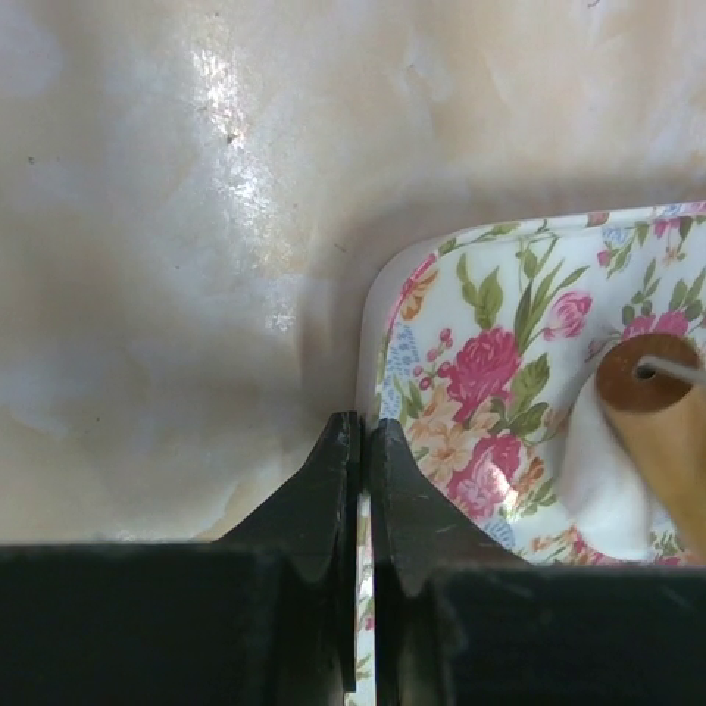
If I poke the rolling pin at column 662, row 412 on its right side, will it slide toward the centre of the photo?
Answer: Yes
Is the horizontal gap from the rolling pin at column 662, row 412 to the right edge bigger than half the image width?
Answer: No
